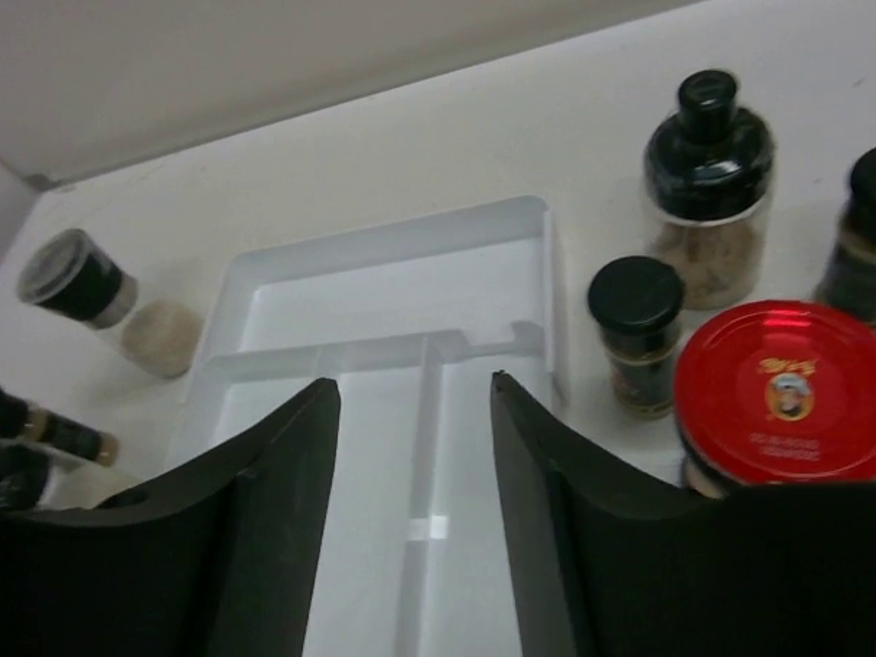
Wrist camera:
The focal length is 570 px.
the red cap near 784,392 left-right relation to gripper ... Right
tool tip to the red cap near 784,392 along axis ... 1.3 cm
